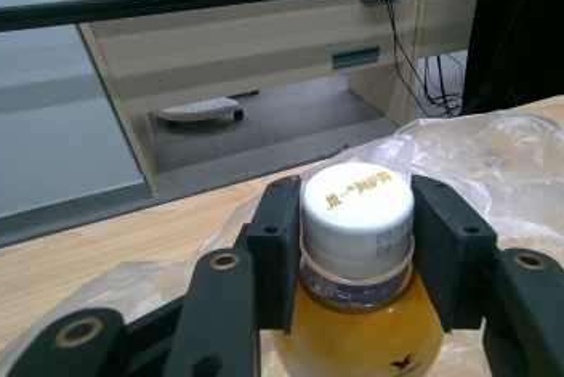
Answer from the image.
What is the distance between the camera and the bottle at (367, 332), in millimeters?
The bottle at (367, 332) sits about 80 mm away.
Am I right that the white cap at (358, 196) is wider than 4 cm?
No.
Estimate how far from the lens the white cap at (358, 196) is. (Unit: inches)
Approximately 3.0 in.
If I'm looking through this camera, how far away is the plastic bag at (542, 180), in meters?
Roughly 0.182 m from the viewpoint.
